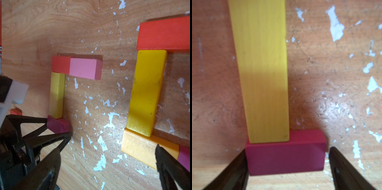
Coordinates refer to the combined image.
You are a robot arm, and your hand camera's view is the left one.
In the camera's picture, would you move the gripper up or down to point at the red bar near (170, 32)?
up
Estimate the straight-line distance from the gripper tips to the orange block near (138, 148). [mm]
about 49 millimeters
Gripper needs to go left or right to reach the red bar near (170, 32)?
right
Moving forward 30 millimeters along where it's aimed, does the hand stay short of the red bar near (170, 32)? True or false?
true
